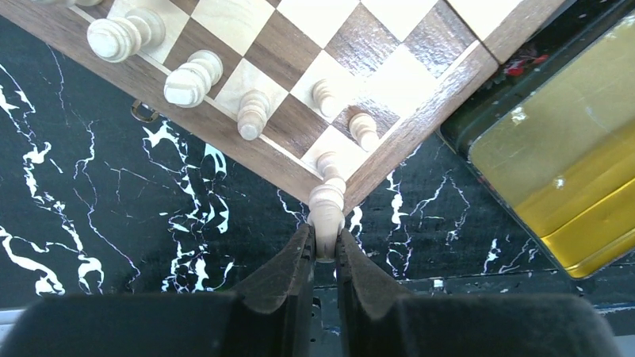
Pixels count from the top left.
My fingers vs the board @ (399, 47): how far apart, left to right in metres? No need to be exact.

Right by 0.04 m

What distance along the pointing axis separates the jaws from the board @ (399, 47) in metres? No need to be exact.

0.10 m

